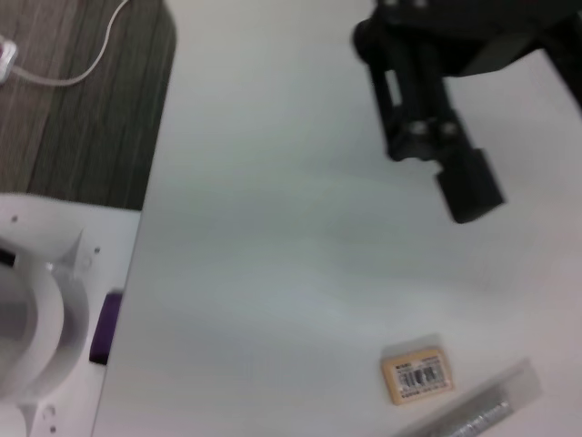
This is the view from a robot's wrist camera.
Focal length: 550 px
depth of the stick seen at (473, 414)	27.9 cm.
closer one (the surface at (131, 75), the eraser seen at (417, 379))	The eraser seen at (417, 379).
real distance the eraser seen at (417, 379) to the stick seen at (473, 414)	3.2 cm.
the surface at (360, 382) depth (from camera)	29.2 cm.
measured depth of the surface at (104, 31)	124.1 cm.
true distance the surface at (104, 31) to the surface at (131, 75)	12.9 cm.
measured depth of the surface at (26, 176)	114.7 cm.
the surface at (220, 365) depth from viewpoint	29.6 cm.
